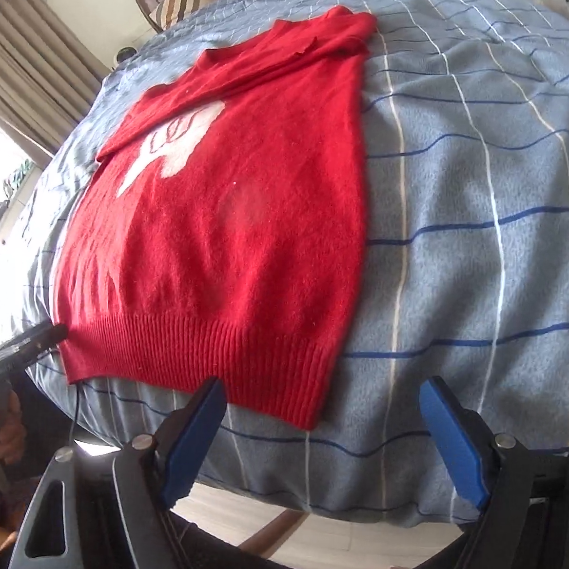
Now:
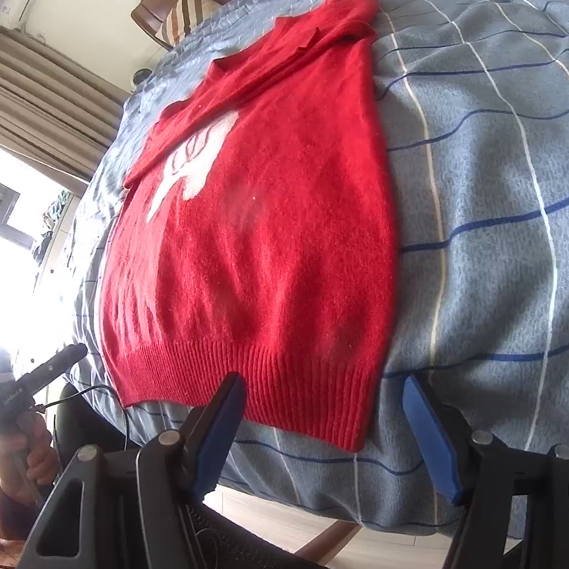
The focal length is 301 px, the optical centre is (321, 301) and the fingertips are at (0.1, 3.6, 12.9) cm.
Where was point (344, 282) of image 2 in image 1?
[315, 265]
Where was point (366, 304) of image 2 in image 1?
[332, 286]
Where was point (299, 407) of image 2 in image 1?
[258, 383]
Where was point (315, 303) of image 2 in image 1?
[285, 282]
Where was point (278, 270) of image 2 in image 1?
[251, 250]
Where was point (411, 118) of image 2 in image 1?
[390, 132]
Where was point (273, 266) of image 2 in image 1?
[247, 246]
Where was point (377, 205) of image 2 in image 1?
[352, 201]
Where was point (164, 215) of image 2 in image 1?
[138, 190]
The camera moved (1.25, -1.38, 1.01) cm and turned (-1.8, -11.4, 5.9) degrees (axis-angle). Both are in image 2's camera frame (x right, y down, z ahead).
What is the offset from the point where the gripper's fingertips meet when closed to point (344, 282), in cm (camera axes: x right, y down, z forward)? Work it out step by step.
In image 1: (315, 265)
Lens distortion: small
Corrected for the turn = (315, 265) rotated by (1.8, 11.4, -5.9) degrees = (371, 252)
Parallax in y = 252 - 282 = -30 px
Pixels from centre = 252 - 301 = -49 px
Depth = (focal length * move down - pixels from centre * move ahead) / parallax = (301 * (-1.38) - (-49) * 1.01) / (-30) = (-415.38 - (-49.49)) / (-30) = -365.89 / (-30) = 12.2 cm
Right of the camera = (x - centre x) * depth / focal length = (344 - 321) * 12.2 / 301 = 0.9 cm
Down from the camera = (y - centre y) * depth / focal length = (282 - 301) * 12.2 / 301 = -0.8 cm
Offset = (right, down, depth) - fingertips = (0.9, -0.8, 12.2) - (0.1, 3.6, 12.9) = (0.8, -4.4, -0.7) cm
Between the fingers? no
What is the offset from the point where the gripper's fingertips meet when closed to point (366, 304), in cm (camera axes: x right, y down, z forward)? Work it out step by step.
In image 1: (332, 286)
Lens distortion: small
Corrected for the turn = (332, 286) rotated by (1.8, 11.4, -5.9) degrees = (391, 272)
Parallax in y = 272 - 304 = -32 px
Pixels from centre = 272 - 301 = -29 px
Depth = (focal length * move down - pixels from centre * move ahead) / parallax = (301 * (-1.38) - (-29) * 1.01) / (-32) = (-415.38 - (-29.29)) / (-32) = -386.09 / (-32) = 12.1 cm
Right of the camera = (x - centre x) * depth / focal length = (366 - 321) * 12.1 / 301 = 1.8 cm
Down from the camera = (y - centre y) * depth / focal length = (304 - 301) * 12.1 / 301 = 0.1 cm
Offset = (right, down, depth) - fingertips = (1.8, 0.1, 12.1) - (0.1, 3.6, 12.9) = (1.7, -3.5, -0.8) cm
Between the fingers? no
